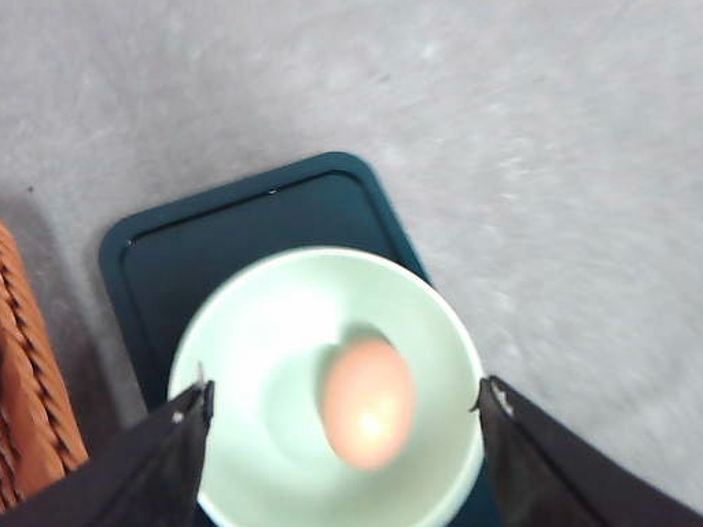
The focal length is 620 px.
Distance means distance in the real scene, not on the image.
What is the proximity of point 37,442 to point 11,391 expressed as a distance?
0.107 ft

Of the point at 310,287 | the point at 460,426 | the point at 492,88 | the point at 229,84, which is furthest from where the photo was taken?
the point at 492,88

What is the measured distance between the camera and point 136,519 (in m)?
0.090

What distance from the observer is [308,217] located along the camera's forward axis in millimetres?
366

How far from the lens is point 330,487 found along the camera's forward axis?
1.005 ft

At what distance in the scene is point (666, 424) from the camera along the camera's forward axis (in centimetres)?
35.3

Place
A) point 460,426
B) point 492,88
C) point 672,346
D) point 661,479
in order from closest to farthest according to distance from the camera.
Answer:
point 460,426, point 661,479, point 672,346, point 492,88

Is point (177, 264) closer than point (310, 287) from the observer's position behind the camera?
No

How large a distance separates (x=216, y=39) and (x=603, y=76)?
271 millimetres

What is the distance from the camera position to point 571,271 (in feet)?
1.252

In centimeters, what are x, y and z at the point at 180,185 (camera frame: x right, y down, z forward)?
(-10.0, -4.6, 36.6)

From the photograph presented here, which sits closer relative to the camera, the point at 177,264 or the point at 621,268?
the point at 177,264

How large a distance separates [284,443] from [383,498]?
0.058m

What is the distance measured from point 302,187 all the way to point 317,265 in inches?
3.33

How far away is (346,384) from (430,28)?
0.262 metres

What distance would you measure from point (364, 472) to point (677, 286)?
22.7cm

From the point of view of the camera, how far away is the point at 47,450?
0.245 metres

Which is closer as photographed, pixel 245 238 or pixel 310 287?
pixel 310 287

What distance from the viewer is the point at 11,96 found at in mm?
373

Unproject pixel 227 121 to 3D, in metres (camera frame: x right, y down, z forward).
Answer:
(-0.077, -0.089, 0.387)

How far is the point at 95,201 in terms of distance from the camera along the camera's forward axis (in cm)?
35.4

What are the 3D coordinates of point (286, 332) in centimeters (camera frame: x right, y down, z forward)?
(-3.4, 3.6, 32.1)

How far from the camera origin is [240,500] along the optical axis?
0.268m
